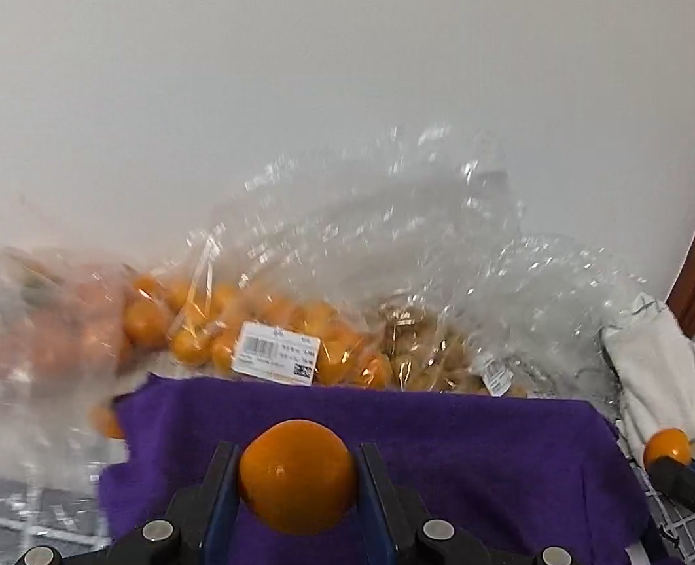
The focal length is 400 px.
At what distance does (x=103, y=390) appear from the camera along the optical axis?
0.646 feet

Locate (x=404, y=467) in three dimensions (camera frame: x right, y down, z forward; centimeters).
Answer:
(3.9, 11.6, 23.4)

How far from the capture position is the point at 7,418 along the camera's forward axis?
0.156 metres

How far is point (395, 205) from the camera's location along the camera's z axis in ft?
1.085

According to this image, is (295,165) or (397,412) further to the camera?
(295,165)

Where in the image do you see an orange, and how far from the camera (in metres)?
[297,477], 0.091 metres

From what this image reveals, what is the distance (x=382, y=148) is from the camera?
325 mm

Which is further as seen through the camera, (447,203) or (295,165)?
(447,203)

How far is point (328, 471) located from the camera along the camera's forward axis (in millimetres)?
95

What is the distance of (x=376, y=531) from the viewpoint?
75 millimetres

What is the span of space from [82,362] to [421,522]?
0.221 m

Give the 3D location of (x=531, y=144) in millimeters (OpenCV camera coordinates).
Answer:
(185, -143, 358)

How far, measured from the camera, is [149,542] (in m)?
0.059

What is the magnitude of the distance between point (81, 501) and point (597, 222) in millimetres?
554

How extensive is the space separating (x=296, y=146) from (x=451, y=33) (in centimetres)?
17.3

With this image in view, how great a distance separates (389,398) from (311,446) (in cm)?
15.2

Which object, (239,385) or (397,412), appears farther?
(397,412)

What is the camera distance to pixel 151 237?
1.005 ft
